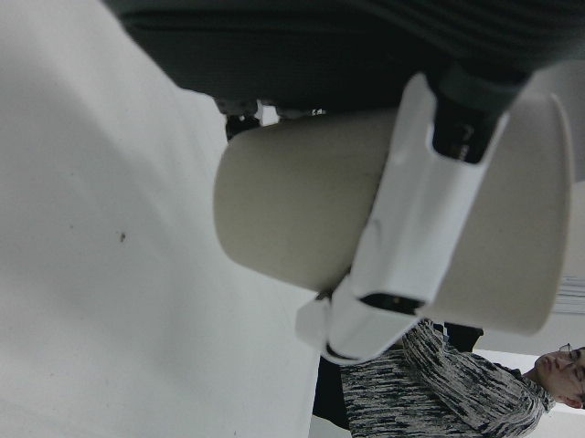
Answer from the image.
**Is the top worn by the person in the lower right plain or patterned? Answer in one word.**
Patterned

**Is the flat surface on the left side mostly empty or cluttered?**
Mostly empty

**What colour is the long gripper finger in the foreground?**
White with black parts

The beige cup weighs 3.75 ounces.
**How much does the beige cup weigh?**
3.75 ounces

**Depth estimate for the beige cup at pixel x=303, y=227, please. A rough figure will do.**
Approx. 11 cm

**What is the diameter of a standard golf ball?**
A standard golf ball is about 43 millimetres across.

**Find the real distance, not the image one, between the beige cup at pixel x=303, y=227 and pixel x=249, y=350. A rough figure will do.**
Approx. 55 cm

**How far off is pixel x=33, y=121 from pixel x=53, y=350? A rough figure will do.**
Approx. 14 cm

